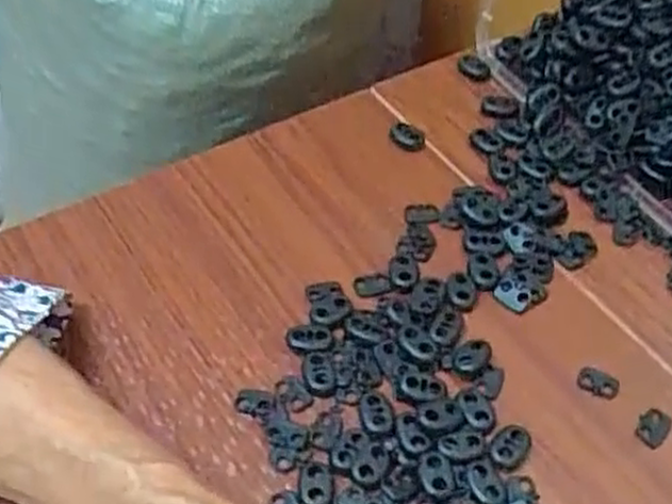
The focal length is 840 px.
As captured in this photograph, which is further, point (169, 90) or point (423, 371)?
point (169, 90)

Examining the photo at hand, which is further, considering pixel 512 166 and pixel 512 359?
pixel 512 166

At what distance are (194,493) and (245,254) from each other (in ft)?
0.559

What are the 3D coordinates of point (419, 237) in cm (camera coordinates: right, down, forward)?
(4.4, -0.7, 45.2)

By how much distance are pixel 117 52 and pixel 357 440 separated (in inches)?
18.71

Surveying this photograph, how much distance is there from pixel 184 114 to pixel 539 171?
0.362m

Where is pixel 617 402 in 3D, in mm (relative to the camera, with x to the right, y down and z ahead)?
(131, 70, 386)

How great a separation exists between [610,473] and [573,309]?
9.3cm

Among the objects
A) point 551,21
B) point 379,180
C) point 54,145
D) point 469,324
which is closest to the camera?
point 469,324

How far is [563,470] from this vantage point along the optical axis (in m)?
0.359

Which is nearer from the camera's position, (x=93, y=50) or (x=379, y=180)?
(x=379, y=180)

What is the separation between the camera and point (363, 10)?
0.762m

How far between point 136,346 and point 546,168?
0.258 meters

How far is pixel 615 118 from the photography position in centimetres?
50.7

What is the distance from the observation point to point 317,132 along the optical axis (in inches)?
20.14

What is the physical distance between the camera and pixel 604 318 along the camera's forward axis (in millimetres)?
418

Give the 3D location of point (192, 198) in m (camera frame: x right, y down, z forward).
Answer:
(-0.079, -0.028, 0.462)

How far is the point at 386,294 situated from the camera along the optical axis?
42.0cm

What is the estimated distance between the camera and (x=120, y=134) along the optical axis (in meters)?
0.798

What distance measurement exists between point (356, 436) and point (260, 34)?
1.463ft

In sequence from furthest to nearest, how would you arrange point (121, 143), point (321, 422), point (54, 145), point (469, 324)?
point (54, 145), point (121, 143), point (469, 324), point (321, 422)

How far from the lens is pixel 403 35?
1113mm

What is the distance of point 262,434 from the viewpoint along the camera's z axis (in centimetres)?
36.1
